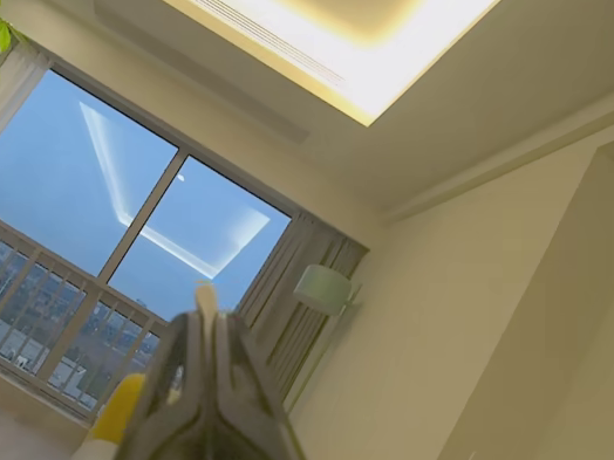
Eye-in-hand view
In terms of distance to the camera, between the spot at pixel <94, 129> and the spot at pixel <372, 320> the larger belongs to the spot at pixel <94, 129>.
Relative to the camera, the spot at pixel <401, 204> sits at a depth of 3.36 m.
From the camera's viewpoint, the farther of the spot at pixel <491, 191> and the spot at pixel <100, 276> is the spot at pixel <100, 276>.
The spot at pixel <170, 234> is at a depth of 3.33 m.
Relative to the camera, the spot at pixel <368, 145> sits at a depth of 3.04 m.
